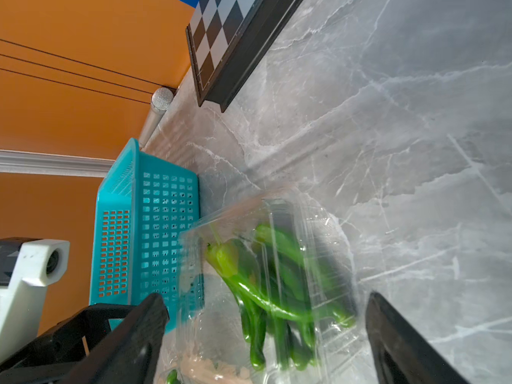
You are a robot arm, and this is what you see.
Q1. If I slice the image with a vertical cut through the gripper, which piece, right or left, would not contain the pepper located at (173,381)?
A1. right

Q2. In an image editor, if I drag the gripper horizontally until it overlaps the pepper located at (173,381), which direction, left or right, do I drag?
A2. left

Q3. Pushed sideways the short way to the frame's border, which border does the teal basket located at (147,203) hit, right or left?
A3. left

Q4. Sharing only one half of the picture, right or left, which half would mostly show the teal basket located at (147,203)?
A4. left

